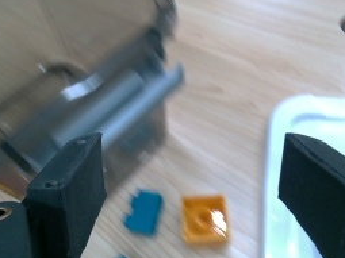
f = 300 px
Q1. how big is the teal brick @ (143, 211) lengthwise
(in centimeters)
A1. Around 3.2cm

Q2. gripper aperture needed for the orange brick @ (206, 219)? (in centimeters)
A2. Around 3.3cm

Q3. When you look at this photo, can you tell me which of the two, the orange brick @ (206, 219) or the container @ (17, 74), is positioned farther away from the camera that took it?
A3. The container

